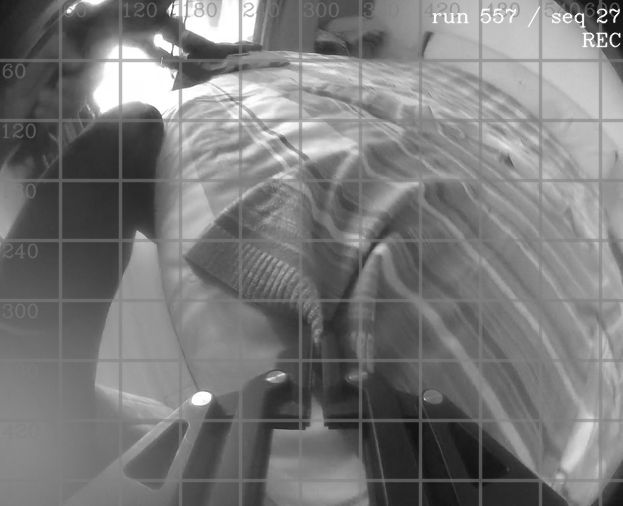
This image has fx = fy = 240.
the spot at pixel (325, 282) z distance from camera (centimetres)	13.3
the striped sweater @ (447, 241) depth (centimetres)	16.4
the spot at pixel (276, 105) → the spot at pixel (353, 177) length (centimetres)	22.8
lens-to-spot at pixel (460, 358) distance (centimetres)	11.4
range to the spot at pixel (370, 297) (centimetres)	12.4
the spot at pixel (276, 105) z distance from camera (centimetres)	30.4
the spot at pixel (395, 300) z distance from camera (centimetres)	13.2
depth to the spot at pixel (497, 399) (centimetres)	9.8
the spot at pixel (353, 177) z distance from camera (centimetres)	18.4
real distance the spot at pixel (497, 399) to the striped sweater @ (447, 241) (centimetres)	12.0
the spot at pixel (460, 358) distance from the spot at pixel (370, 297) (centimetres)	6.6
